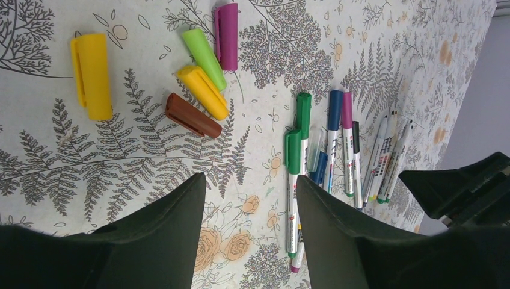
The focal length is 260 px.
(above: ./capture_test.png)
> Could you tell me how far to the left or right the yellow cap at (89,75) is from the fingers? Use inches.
Left 3 in
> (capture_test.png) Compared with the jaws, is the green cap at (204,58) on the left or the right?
Left
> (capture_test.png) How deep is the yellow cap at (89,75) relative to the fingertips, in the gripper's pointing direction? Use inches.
1 in
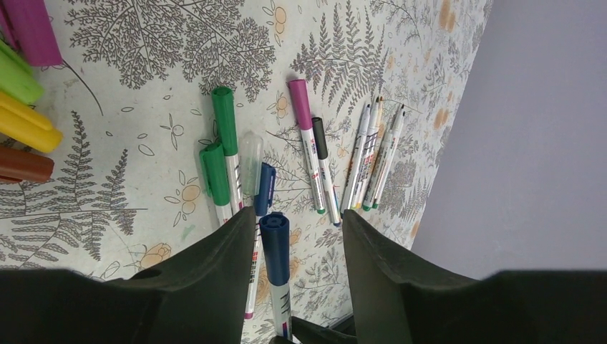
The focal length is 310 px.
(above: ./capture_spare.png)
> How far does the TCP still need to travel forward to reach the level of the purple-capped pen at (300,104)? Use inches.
4 in
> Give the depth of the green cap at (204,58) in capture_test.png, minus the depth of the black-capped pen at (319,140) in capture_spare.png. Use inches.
-4 in
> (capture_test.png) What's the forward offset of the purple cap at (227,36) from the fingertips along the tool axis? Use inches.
3 in
